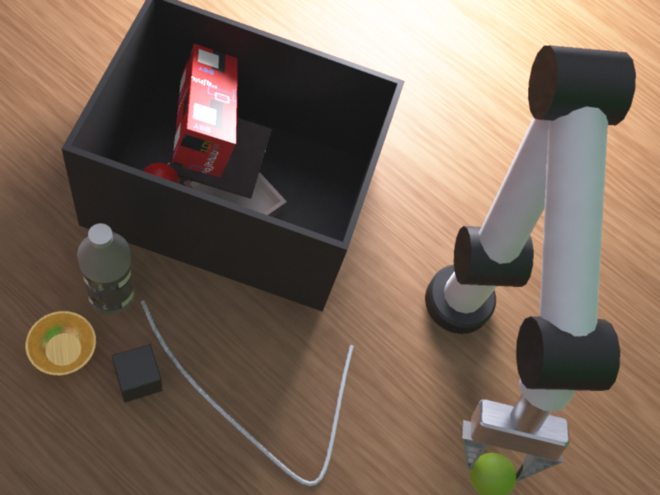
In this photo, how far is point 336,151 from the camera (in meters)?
1.44

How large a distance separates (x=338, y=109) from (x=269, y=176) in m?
0.16

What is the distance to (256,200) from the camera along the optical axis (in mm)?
1372

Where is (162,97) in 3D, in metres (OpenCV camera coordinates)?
(-0.284, -0.254, 1.433)

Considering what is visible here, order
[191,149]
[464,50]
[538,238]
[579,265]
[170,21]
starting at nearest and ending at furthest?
[579,265]
[191,149]
[170,21]
[538,238]
[464,50]

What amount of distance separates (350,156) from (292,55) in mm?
235

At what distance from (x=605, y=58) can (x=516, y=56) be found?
70.8 centimetres

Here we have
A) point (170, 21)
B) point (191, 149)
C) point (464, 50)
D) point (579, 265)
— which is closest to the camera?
point (579, 265)

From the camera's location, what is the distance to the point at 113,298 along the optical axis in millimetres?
1203

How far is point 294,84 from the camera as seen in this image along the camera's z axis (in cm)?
132.6

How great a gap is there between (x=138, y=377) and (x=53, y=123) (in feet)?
1.57

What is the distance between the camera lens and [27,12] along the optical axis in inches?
57.89

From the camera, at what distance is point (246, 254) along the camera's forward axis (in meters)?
1.22

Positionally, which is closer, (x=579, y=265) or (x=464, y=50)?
(x=579, y=265)

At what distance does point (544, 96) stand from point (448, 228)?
0.50 m

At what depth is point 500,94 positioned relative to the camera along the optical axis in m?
1.56

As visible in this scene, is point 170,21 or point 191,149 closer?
point 191,149

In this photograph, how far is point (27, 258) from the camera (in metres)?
1.27

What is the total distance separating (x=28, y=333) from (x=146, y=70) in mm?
450

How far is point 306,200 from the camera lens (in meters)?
1.39

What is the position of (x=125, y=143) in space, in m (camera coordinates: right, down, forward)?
(-0.331, -0.169, 1.372)

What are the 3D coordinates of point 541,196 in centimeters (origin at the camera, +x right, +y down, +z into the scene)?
(26.3, -6.3, 105.0)
